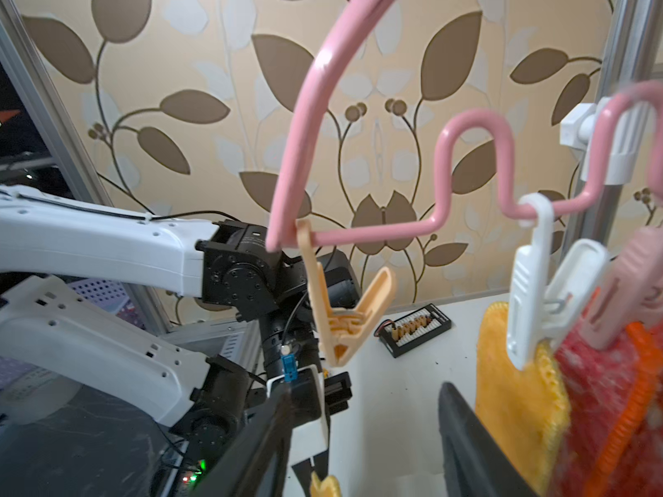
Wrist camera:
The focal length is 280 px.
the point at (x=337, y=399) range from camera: 29 cm
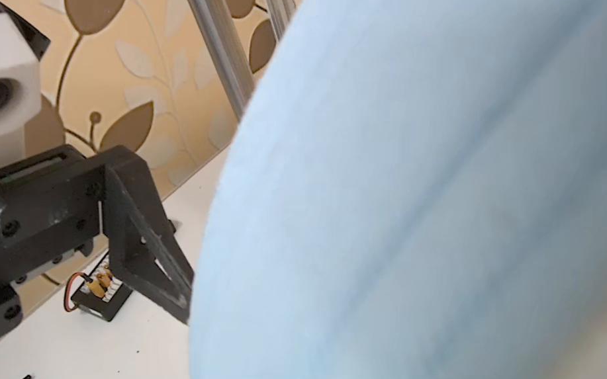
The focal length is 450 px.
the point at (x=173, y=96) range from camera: 68 cm
